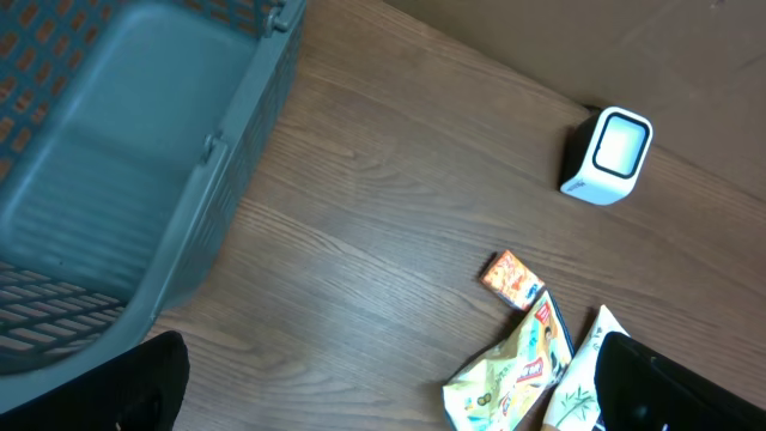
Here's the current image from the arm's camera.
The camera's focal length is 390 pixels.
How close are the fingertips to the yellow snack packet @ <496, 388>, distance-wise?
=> 44.2 cm.
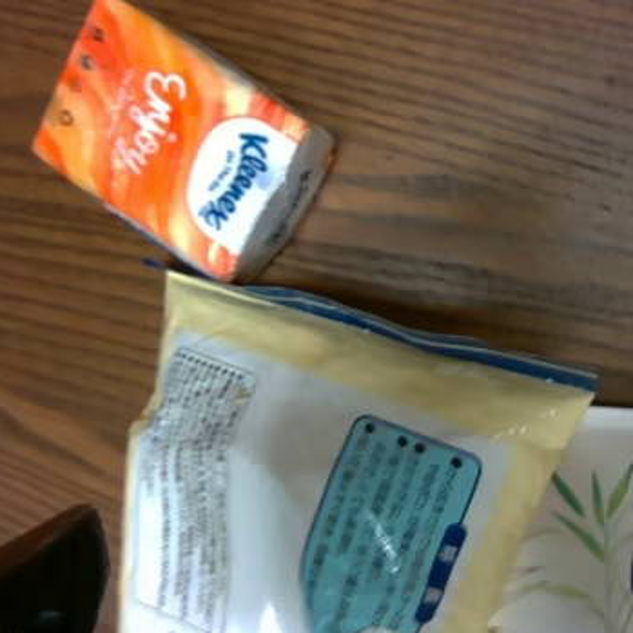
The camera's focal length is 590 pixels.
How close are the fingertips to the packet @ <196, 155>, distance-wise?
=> 11.1 cm.
